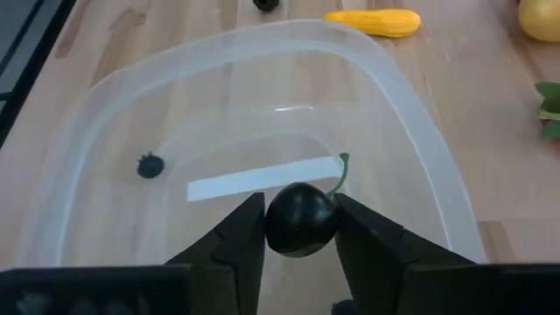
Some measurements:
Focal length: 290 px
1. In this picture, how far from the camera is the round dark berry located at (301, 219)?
95 mm.
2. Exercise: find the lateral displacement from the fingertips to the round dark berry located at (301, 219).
3 mm left.
